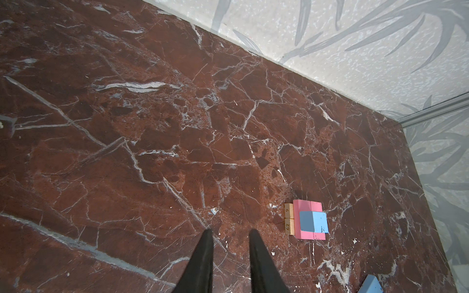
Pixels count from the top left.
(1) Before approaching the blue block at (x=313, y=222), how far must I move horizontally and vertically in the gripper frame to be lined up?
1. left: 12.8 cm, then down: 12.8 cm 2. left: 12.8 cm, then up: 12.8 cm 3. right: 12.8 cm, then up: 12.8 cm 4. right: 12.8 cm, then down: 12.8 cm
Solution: 4. right: 12.8 cm, then down: 12.8 cm
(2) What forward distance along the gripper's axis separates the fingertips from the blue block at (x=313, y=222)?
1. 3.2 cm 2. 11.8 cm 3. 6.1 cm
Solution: 2. 11.8 cm
